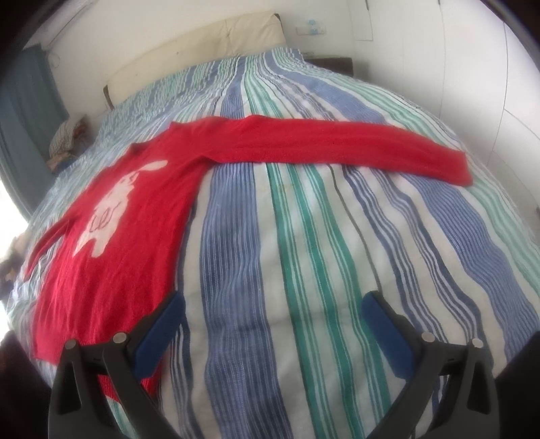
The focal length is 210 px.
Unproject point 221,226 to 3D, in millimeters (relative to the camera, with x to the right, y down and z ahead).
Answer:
(-45, -5, 177)

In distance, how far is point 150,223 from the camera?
204 millimetres

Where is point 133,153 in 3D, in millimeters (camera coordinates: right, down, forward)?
(-328, -186, 384)

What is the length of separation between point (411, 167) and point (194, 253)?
22.6cm

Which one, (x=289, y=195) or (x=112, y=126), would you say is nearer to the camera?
(x=289, y=195)

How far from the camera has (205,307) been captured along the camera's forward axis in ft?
0.46

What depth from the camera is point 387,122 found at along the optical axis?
233mm

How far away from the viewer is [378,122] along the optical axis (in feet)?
0.78

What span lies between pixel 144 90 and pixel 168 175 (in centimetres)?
165.6

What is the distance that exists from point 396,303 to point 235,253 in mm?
122

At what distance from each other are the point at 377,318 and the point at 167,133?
48.1 centimetres

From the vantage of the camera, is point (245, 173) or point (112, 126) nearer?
point (245, 173)

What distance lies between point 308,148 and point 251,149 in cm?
6.9

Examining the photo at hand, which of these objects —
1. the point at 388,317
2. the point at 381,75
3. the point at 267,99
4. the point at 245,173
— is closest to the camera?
the point at 388,317

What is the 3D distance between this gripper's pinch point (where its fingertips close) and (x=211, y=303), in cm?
4.9

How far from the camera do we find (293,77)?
503 mm

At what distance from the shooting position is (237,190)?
0.20 meters

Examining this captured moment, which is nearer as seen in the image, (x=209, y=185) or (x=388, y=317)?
(x=388, y=317)

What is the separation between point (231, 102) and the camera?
0.43m

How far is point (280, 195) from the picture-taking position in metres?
0.19

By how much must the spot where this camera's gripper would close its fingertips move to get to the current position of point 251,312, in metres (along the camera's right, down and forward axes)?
(-0.015, 0.016, 0.001)

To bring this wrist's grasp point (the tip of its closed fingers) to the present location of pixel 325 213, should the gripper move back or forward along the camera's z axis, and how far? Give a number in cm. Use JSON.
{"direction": "forward", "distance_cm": 3.8}

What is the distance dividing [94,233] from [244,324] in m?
0.27

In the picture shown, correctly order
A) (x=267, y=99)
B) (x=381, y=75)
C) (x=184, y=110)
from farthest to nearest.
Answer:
(x=381, y=75)
(x=184, y=110)
(x=267, y=99)

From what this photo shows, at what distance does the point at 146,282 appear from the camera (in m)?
0.16

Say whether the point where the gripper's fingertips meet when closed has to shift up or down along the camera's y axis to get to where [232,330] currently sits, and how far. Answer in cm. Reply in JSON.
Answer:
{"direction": "down", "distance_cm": 2.8}

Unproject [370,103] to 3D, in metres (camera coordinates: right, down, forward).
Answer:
(0.166, -0.220, 0.277)
